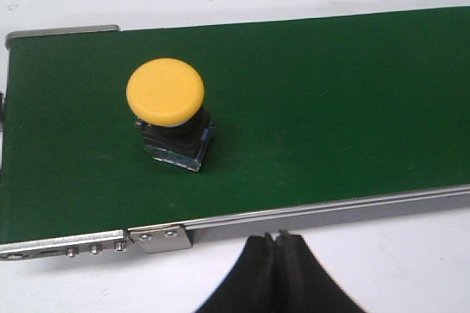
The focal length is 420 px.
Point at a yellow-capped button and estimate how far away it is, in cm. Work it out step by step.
Location: (165, 90)
Opposite edges: (126, 92), (203, 92)
Apparent size = 203 - 126 = 77 px
Actual size ≈ 3.9 cm
Depth = focal length · actual size / apparent size = 420 · 3.9 / 77 = 21.3 cm
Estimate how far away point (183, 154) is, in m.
0.26
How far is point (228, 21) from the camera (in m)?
0.41
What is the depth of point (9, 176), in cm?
26.6
